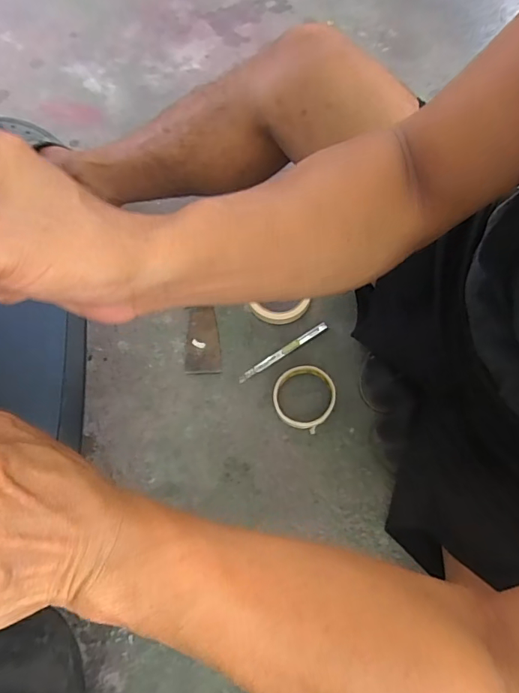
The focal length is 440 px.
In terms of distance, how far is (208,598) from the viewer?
21.0 cm

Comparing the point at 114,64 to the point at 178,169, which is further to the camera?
the point at 114,64

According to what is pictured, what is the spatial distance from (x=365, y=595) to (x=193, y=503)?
39.6cm

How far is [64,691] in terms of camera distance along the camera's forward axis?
0.362 metres

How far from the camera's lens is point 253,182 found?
1.955 ft

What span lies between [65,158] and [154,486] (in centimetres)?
47.3

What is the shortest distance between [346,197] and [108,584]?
0.254m

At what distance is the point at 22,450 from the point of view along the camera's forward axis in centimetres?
20.3

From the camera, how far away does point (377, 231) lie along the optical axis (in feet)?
1.008

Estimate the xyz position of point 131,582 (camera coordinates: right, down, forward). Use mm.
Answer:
(-61, 114, 216)

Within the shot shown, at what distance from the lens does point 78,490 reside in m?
0.219

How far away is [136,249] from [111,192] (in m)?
0.497

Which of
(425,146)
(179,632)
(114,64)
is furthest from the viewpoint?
(114,64)

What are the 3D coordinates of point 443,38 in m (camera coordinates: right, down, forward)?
(0.373, -0.620, 0.886)

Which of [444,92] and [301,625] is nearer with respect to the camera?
[301,625]

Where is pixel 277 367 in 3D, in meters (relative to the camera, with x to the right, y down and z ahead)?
(0.028, 0.031, 0.642)

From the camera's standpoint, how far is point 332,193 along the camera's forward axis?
277 millimetres

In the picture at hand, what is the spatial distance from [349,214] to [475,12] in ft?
3.148

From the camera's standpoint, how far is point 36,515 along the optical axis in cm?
19.8

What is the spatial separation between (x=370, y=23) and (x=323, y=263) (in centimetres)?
89.0

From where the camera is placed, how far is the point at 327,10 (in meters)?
0.955

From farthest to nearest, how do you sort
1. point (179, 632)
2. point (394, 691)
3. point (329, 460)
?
point (329, 460) → point (179, 632) → point (394, 691)

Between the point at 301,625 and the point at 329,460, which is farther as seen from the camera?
the point at 329,460
